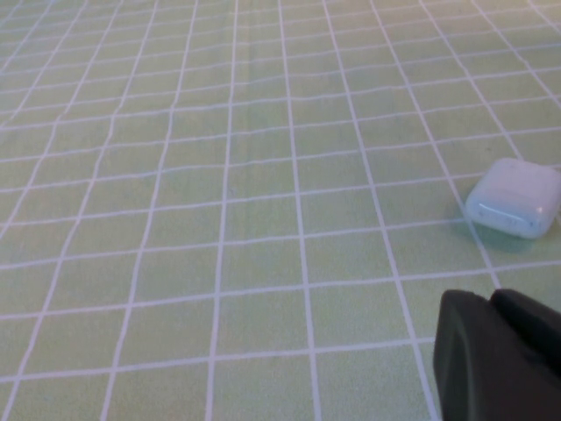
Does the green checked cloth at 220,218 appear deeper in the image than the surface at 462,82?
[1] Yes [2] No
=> 2
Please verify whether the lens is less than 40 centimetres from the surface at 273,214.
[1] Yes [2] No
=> 1
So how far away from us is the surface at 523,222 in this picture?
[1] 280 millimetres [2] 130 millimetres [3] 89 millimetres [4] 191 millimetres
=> 1
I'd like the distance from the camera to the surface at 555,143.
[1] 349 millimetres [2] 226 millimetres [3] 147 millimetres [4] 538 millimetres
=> 1
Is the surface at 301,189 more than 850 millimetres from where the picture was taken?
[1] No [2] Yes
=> 1
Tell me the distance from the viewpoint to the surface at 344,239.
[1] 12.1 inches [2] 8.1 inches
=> 1
